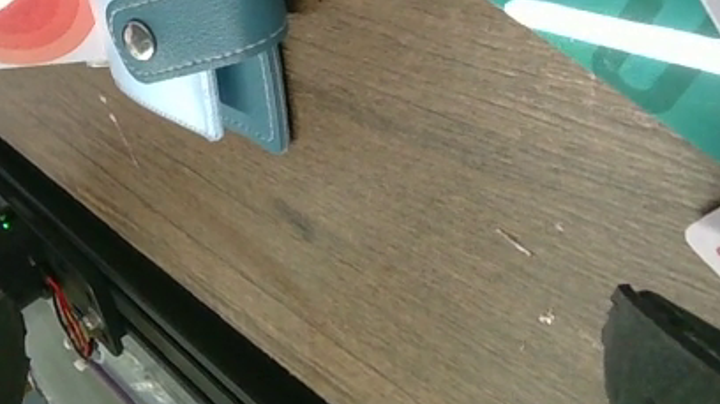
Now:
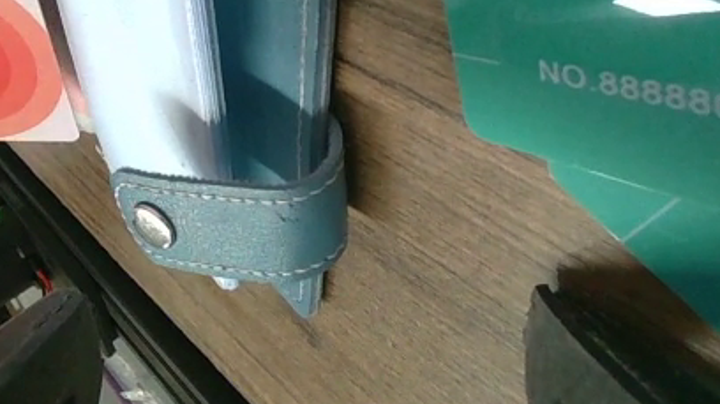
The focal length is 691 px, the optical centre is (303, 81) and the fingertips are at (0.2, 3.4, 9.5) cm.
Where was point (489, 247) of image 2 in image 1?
[429, 65]
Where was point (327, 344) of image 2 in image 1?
[319, 232]
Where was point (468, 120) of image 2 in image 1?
out of view
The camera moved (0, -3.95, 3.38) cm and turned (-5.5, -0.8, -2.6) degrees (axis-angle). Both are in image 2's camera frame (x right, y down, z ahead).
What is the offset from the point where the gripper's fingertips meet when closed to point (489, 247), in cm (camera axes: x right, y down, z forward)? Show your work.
Match in image 1: (429, 65)
Lens distortion: small
Corrected for the turn = (429, 65) rotated by (5.5, 0.8, 2.6) degrees = (442, 4)
Parallax in y = 4 - 247 = -243 px
Pixels from centre = 4 - 81 = -77 px
Depth = (focal length × move down - pixels from centre × move ahead) / parallax = (691 × (-3.95) - (-77) × 3.38) / (-243) = (-2729.45 - (-260.26)) / (-243) = -2469.19 / (-243) = 10.2 cm
Right of the camera = (x - centre x) × depth / focal length = (489 - 303) × 10.2 / 691 = 2.7 cm
Down from the camera = (y - centre y) × depth / focal length = (247 - 81) × 10.2 / 691 = 2.5 cm
From the fingertips = (right, down, depth) - fingertips = (2.7, 2.5, 10.2) - (0.2, 3.4, 9.5) = (2.5, -0.9, 0.7) cm
Would closing now pinch that exact spot? maybe
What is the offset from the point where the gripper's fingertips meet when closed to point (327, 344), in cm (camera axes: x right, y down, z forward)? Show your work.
Match in image 1: (319, 232)
Lens distortion: small
Corrected for the turn = (319, 232) rotated by (5.5, 0.8, 2.6) degrees = (323, 165)
Parallax in y = 165 - 344 = -179 px
Pixels from centre = 165 - 81 = 84 px
Depth = (focal length × move down - pixels from centre × move ahead) / parallax = (691 × (-3.95) - 84 × 3.38) / (-179) = (-2729.45 - 283.92) / (-179) = -3013.37 / (-179) = 16.8 cm
Right of the camera = (x - centre x) × depth / focal length = (327 - 303) × 16.8 / 691 = 0.6 cm
Down from the camera = (y - centre y) × depth / focal length = (344 - 81) × 16.8 / 691 = 6.4 cm
From the fingertips = (right, down, depth) - fingertips = (0.6, 6.4, 16.8) - (0.2, 3.4, 9.5) = (0.4, 3.0, 7.3) cm
Would closing now pinch that exact spot? no
